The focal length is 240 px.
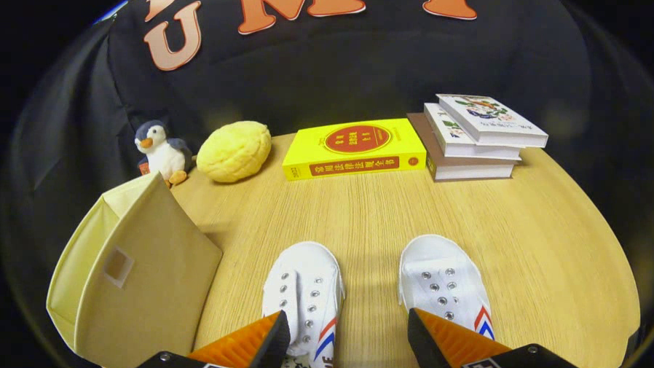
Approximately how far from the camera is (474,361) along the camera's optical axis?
58mm

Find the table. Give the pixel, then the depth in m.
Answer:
(381, 231), 0.305 m

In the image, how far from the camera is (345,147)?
460 millimetres

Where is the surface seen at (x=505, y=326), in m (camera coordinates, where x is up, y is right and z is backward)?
(-0.153, 0.176, -0.144)

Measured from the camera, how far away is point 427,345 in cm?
8.4

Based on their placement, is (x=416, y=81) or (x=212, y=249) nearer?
(x=212, y=249)

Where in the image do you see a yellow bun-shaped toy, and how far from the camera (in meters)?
[234, 151], 0.451 meters

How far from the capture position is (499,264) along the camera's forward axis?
0.211 metres

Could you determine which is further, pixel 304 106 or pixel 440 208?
pixel 304 106

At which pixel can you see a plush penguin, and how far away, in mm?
[163,152], 533 mm

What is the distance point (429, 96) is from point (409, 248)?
543 mm

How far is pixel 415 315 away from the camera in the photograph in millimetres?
119

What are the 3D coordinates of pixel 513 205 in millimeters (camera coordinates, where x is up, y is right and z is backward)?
(-26, 283, -285)

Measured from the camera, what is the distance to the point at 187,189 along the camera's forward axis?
1.812 ft

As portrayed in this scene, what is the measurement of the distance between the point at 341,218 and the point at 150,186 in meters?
0.262

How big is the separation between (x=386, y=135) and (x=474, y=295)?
393 millimetres

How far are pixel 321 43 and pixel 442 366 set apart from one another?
0.716m

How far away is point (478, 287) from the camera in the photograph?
0.530 ft

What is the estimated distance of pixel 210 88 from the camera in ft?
2.210

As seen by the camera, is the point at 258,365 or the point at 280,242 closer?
the point at 258,365

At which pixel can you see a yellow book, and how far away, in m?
[353,149], 0.448 m
